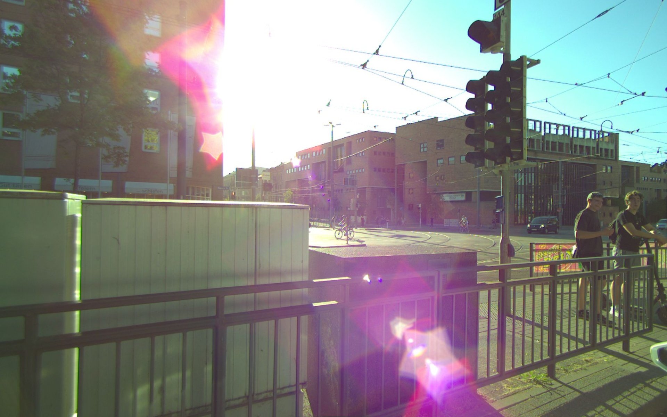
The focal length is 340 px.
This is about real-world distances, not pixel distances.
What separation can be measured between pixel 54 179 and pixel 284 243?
1653cm

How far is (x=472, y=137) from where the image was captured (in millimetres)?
5325

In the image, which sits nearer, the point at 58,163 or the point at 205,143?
the point at 58,163

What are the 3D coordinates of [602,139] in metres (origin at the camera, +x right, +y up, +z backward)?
(58.91, 15.26, -75.47)

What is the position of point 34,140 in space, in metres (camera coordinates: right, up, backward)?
(-16.12, 3.64, -18.30)

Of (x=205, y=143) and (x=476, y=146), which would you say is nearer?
(x=476, y=146)

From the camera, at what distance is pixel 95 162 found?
23.6 meters

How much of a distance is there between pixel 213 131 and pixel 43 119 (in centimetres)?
1580

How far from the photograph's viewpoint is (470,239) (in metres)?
21.4

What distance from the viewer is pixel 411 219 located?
73.7 meters

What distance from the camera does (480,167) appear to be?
209 inches

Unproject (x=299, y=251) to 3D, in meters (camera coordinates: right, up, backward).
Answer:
(-1.51, -1.60, -14.05)

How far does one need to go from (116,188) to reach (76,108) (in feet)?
47.1

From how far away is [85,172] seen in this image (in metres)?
23.3

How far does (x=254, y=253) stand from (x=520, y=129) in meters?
10.8

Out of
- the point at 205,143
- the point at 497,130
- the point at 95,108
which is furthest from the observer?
the point at 205,143

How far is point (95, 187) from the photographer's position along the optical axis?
915 inches

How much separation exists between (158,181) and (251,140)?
32.1ft

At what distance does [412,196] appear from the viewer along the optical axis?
7376 centimetres

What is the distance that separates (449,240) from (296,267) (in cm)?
1338

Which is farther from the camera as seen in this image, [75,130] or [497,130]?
[75,130]

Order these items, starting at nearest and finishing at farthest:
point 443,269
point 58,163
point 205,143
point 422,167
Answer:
point 443,269
point 58,163
point 205,143
point 422,167

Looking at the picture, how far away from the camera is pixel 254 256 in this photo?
483 inches
